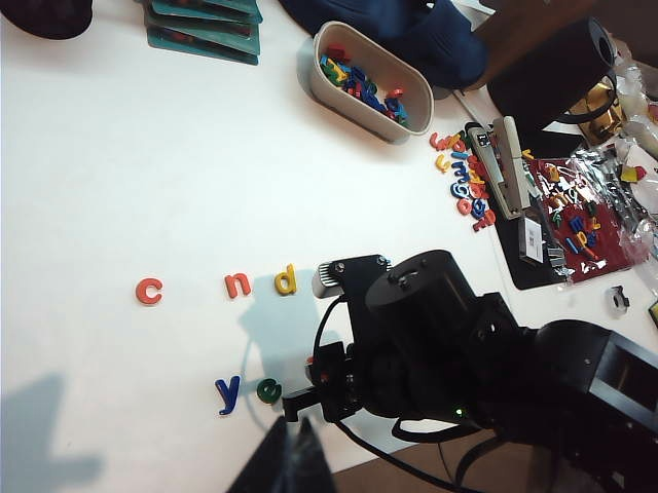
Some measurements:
[INFO] the spot at (455, 377) / the spot at (275, 278) distance (inches): 10.7
[INFO] closer one (the spot at (598, 150), the spot at (455, 273)): spot at (455, 273)
[INFO] the spot at (455, 377) vs the spot at (491, 40) farther: spot at (491, 40)
[INFO] measured depth of the spot at (175, 218) (inches): 18.5
[INFO] camera range to the spot at (275, 278) (inches): 19.9
